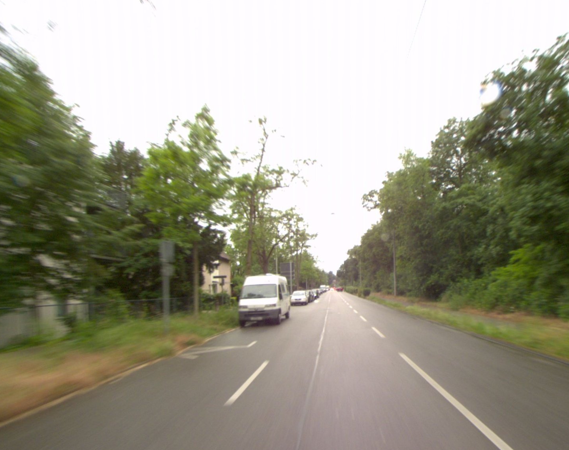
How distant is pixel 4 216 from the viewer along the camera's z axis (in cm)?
1166

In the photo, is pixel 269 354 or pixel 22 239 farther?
pixel 22 239

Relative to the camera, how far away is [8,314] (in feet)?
37.3

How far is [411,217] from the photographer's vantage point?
38.3 metres

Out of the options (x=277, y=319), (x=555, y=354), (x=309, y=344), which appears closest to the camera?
(x=555, y=354)

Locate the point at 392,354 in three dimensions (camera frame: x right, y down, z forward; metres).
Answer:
(2.73, 3.21, 8.30)

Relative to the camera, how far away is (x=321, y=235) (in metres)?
59.1

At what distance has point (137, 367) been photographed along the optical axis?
8.41 metres

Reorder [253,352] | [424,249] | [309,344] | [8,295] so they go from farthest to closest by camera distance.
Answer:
[424,249] > [8,295] > [309,344] > [253,352]

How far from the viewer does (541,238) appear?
17.4 m

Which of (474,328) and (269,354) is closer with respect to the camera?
(269,354)

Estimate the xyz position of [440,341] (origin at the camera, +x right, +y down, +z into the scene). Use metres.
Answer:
(4.89, 3.58, 10.23)

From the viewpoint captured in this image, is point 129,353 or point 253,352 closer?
point 129,353

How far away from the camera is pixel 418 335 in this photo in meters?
12.0

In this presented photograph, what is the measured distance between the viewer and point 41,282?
48.4 ft

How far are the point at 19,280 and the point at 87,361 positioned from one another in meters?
8.56

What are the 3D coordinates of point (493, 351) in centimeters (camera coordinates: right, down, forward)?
(554, 327, 841)

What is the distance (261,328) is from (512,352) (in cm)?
1083

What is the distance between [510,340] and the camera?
939 centimetres

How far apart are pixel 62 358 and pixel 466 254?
3588 centimetres

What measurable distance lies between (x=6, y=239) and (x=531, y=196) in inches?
842

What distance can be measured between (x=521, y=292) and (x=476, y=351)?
1256cm

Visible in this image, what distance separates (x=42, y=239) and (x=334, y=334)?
998 cm
